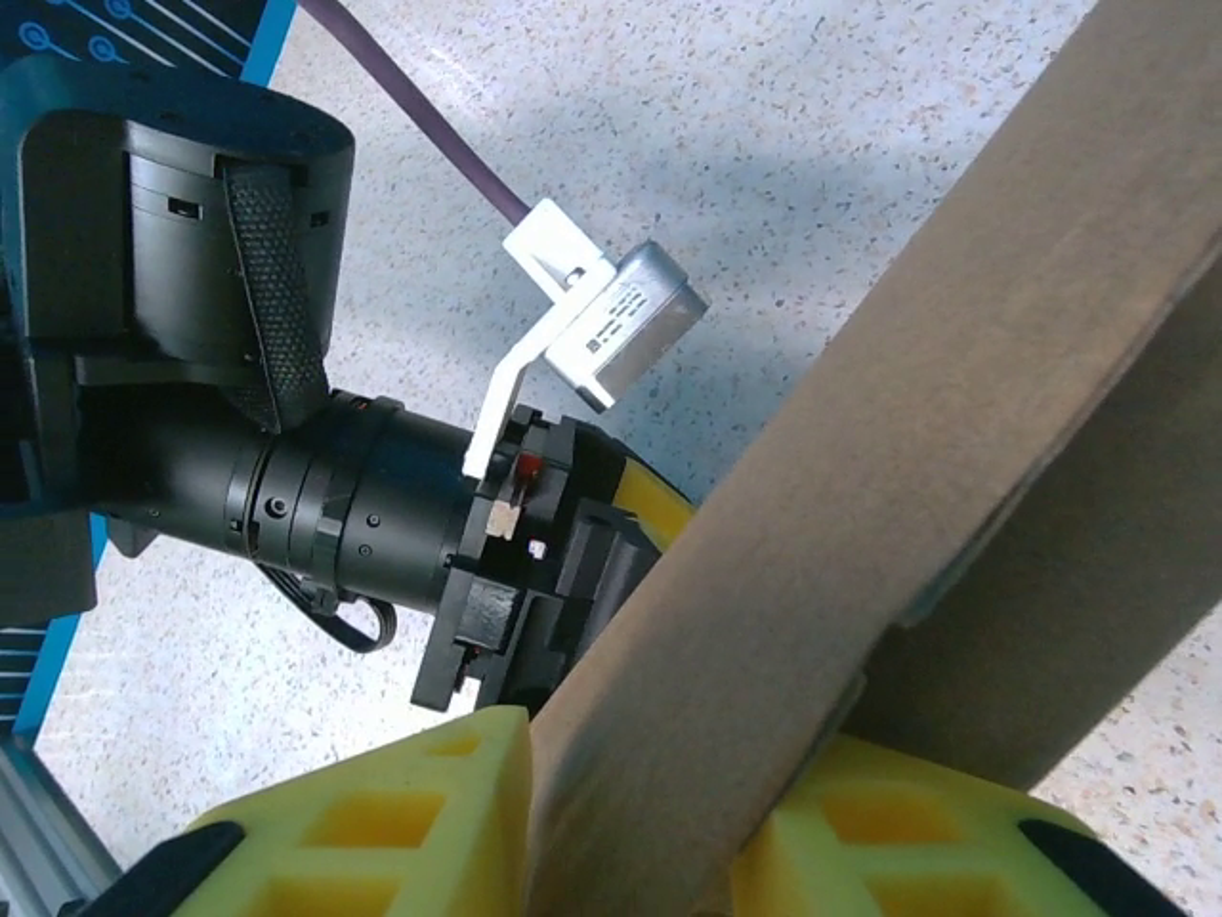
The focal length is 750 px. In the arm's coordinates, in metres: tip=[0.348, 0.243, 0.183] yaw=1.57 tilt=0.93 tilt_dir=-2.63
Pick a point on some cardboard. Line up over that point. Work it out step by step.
Cardboard: pixel (1075, 234)
Spot straight below the gripper: (624, 743)
Error right in the picture ≈ 0.057 m
Error up in the picture ≈ 0.040 m
Picture right, in the arm's axes = (cos(yaw), sin(yaw)) = (cos(1.57), sin(1.57)) = (0.001, 1.000)
Picture up, in the arm's axes = (-sin(yaw), cos(yaw)) = (-1.000, 0.001)
Move = error right × picture right + error up × picture up = 0.057 × (0.001, 1.000) + 0.040 × (-1.000, 0.001) = (-0.040, 0.057) m
Target = tip + move = (0.348, 0.243) + (-0.040, 0.057) = (0.308, 0.300) m
Length of the move = √((-0.040)² + 0.057²) = 0.070 m
Lined up before moving (within 0.02 m)? 0.070 ≥ 0.02, so no
